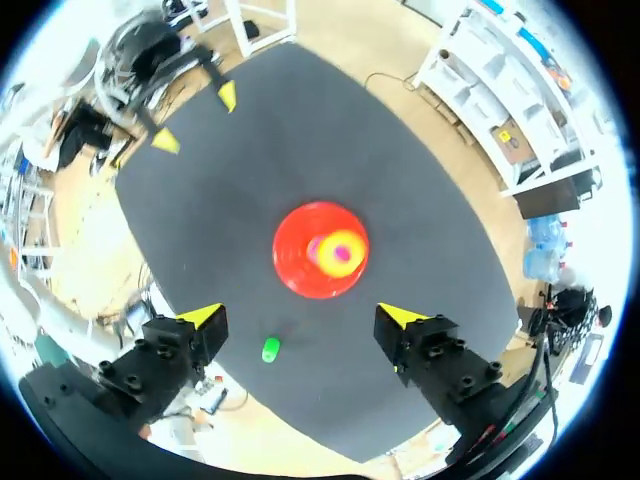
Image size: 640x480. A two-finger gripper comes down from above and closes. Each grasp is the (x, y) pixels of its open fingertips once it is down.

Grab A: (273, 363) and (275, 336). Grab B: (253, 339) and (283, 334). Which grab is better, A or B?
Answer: A

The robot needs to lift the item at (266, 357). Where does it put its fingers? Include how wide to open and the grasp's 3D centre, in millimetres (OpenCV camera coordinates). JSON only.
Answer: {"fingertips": [[259, 343], [282, 352]], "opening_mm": 46, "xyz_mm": [-69, 214, 350]}

